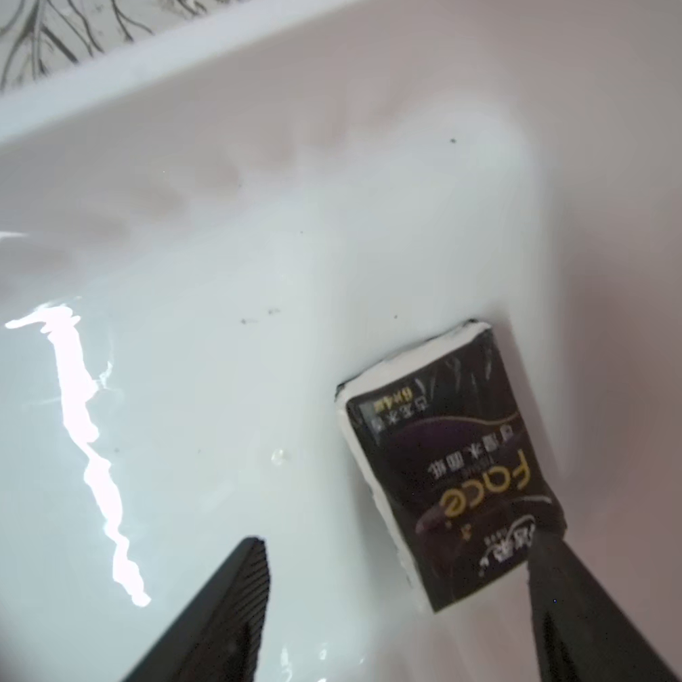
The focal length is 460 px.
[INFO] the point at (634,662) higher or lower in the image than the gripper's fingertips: Lower.
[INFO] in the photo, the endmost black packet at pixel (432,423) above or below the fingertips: Above.
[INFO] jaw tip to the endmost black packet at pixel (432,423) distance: 0.035 meters.
